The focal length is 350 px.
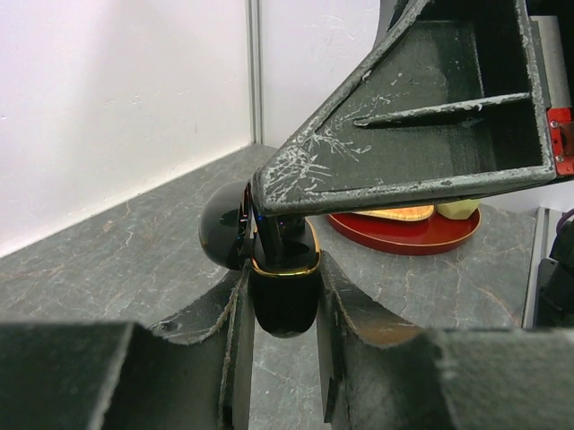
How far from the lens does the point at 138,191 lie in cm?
75.0

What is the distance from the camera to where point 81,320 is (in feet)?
1.473

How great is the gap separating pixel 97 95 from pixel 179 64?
19.8 cm

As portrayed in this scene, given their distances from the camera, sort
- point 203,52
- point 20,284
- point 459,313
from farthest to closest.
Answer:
point 203,52 > point 20,284 > point 459,313

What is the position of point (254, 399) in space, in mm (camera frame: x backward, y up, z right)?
(-364, -191, -39)

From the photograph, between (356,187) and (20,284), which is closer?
(356,187)

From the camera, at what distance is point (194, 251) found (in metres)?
0.577

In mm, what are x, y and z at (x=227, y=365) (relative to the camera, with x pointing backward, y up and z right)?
(-77, -33, -14)

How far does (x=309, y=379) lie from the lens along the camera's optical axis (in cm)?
38.5

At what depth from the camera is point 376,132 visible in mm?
104

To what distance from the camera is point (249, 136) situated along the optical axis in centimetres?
102.7

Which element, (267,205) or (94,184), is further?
(94,184)

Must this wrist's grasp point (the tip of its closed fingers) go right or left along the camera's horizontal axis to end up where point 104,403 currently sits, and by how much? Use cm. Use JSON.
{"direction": "left", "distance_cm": 1.6}

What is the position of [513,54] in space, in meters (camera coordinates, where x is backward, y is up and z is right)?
(-0.100, 0.047, 0.064)

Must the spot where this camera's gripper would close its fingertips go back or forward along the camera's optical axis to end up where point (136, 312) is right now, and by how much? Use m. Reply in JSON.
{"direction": "forward", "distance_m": 0.313}

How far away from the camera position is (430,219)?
2.168ft

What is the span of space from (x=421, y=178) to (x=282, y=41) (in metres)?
0.882

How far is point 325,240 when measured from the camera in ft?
1.995

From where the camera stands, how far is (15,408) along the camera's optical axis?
0.029 m

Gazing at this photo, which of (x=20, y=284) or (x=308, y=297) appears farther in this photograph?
(x=20, y=284)

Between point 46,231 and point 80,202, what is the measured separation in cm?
7.9

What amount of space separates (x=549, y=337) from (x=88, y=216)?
29.73 inches

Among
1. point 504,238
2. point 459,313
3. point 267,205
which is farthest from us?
point 504,238

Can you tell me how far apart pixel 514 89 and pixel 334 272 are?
78 millimetres

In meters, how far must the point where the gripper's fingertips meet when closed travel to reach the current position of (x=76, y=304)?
0.446

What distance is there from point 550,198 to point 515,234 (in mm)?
155

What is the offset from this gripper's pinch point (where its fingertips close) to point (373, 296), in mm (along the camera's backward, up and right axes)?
(-345, -95, 116)
